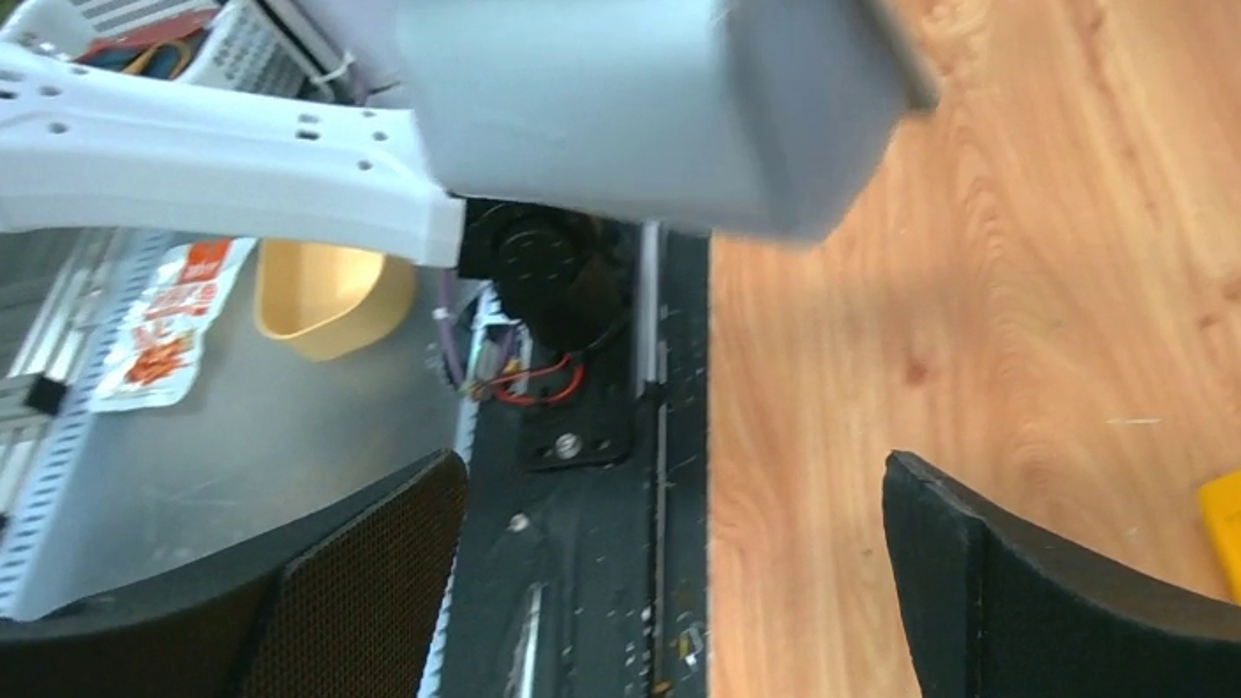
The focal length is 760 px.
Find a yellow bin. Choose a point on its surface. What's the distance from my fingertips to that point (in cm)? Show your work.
Where the fingertips would meet: at (672, 471), depth ≈ 14.9 cm
Yellow bin: at (365, 279), depth ≈ 55.7 cm
Ahead = object depth − fingertip depth = 55.7 − 14.9 = 40.8 cm
Right of the fingertips ≈ -24.3 cm
Down from the fingertips ≈ -8.7 cm
Straight-line distance = √(ahead² + right² + down²) = √(40.8² + (-24.3)² + (-8.7)²) = 48.3 cm
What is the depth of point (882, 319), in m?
0.424
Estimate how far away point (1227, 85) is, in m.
0.429
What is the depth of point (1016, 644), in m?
0.087
